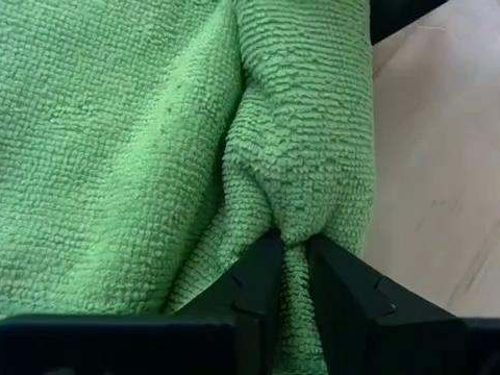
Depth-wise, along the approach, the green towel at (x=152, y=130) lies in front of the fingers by 2 centimeters.
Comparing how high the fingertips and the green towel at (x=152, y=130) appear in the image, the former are lower.
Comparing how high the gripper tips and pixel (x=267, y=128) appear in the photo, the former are lower.
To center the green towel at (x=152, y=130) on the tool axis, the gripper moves 5 centimeters to the left and 3 centimeters up.
